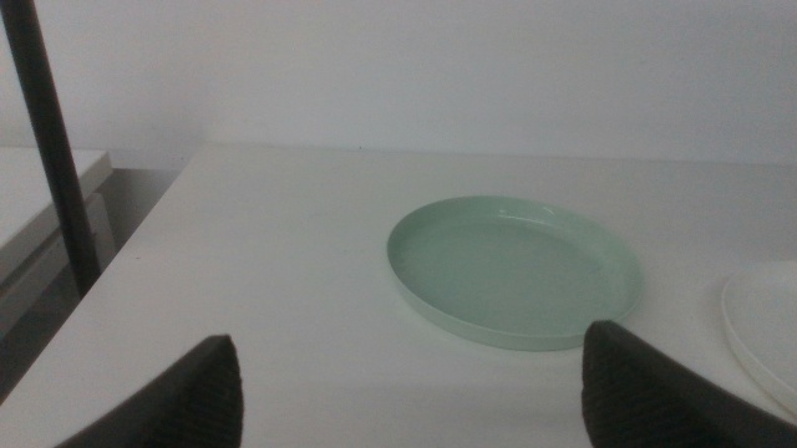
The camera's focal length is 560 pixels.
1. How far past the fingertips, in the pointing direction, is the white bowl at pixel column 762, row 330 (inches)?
8.9 in.
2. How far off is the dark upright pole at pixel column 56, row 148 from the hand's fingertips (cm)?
35.3 cm.
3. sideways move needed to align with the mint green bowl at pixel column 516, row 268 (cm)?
Right 8.6 cm.
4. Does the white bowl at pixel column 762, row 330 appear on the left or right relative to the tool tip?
Right.
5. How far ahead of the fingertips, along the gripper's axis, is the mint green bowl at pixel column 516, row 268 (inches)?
11.4 in.
